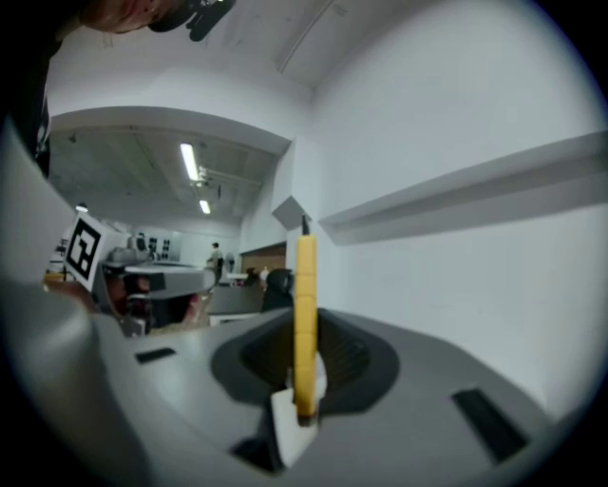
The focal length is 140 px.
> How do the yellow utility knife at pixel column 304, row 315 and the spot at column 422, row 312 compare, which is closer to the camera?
The yellow utility knife at pixel column 304, row 315
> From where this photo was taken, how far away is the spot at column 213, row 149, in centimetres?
226.9 cm
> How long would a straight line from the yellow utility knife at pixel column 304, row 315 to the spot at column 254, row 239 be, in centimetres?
308.2 cm
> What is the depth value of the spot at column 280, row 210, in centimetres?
102.3 cm
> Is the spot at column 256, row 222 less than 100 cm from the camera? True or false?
False
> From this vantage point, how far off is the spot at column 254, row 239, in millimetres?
2953 mm
